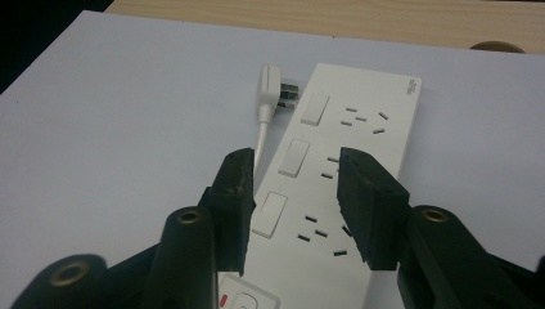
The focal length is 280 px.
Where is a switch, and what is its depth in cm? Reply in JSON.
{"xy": [293, 157], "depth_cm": 19.9}
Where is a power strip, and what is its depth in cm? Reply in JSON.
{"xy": [355, 111], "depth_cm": 20.7}
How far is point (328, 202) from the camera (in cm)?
18.0
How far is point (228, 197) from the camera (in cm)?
7.6
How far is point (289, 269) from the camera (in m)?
0.17
